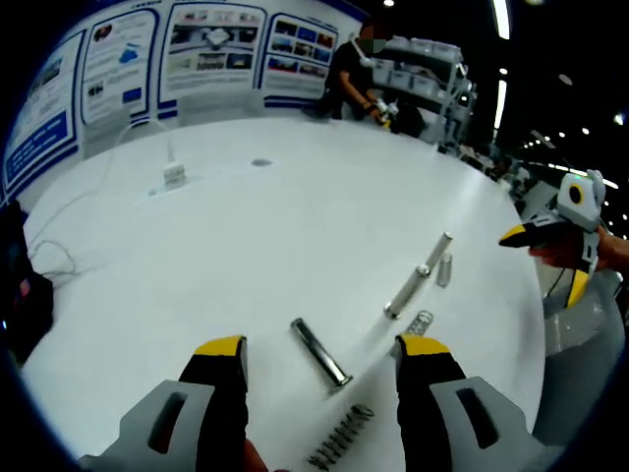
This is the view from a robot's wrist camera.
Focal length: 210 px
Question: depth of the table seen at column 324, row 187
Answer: 334mm

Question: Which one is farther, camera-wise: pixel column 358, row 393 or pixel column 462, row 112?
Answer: pixel column 462, row 112

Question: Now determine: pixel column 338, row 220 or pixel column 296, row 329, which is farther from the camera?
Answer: pixel column 338, row 220

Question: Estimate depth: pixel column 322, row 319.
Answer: 157mm

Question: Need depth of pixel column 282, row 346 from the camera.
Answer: 134mm

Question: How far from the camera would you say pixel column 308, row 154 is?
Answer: 461mm

